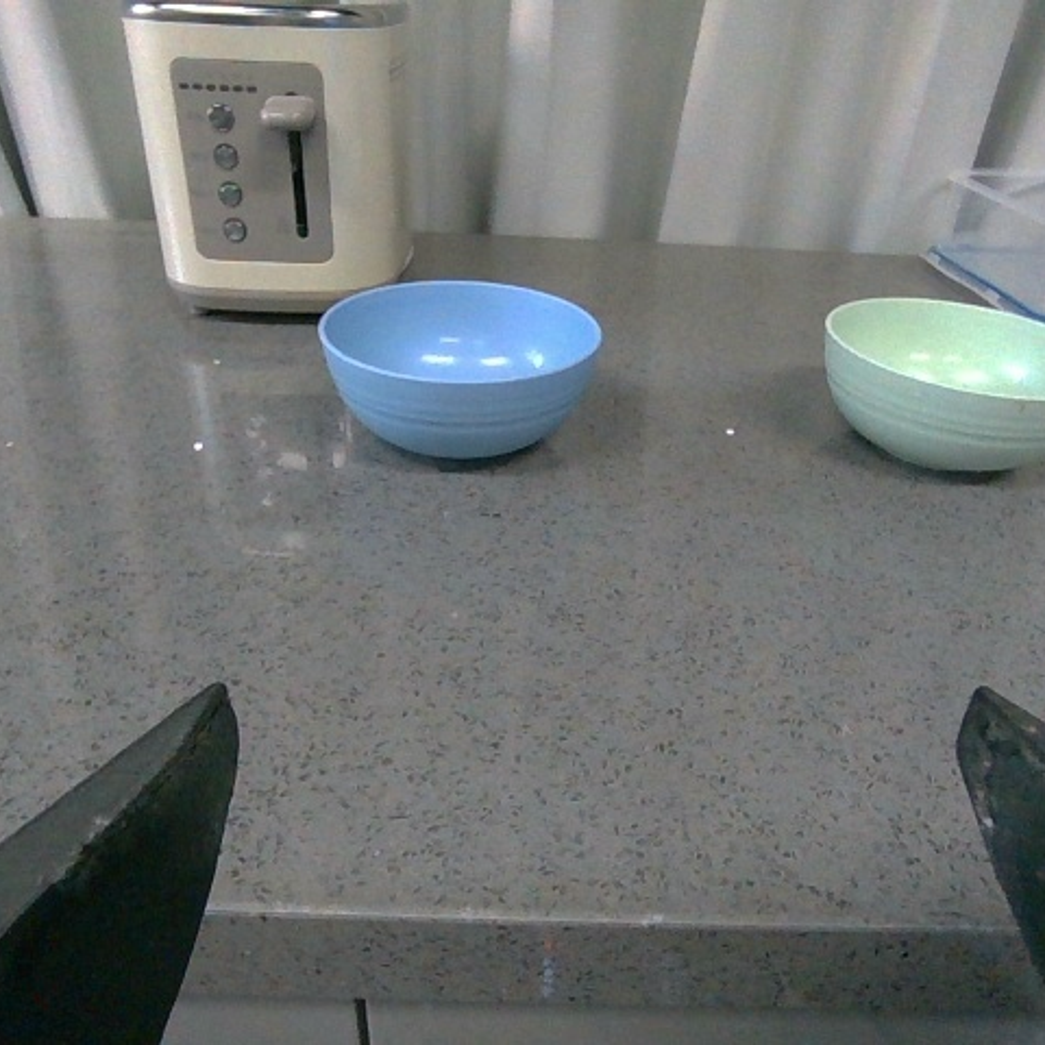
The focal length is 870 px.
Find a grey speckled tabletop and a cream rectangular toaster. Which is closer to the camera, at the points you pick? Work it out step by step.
Grey speckled tabletop: at (510, 656), depth ≈ 30.4 cm
Cream rectangular toaster: at (266, 153), depth ≈ 50.1 cm
Comparison: 30.4 < 50.1
Closer: grey speckled tabletop
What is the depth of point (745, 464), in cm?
43.2
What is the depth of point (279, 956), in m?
0.226
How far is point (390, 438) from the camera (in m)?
0.405
